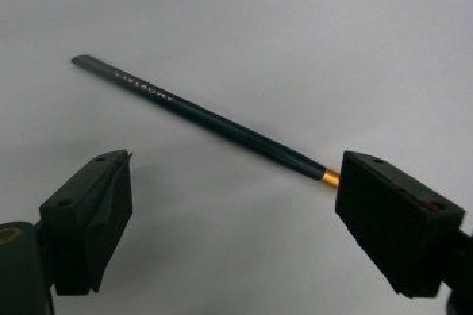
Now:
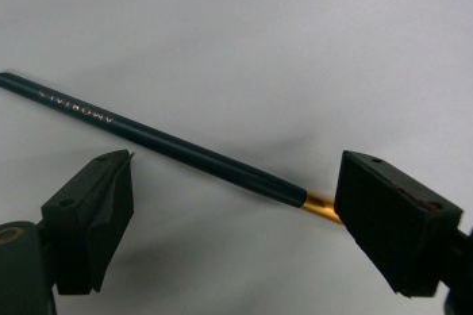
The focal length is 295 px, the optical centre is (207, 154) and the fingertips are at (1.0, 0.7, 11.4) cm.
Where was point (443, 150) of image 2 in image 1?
[431, 138]
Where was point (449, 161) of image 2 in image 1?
[436, 148]
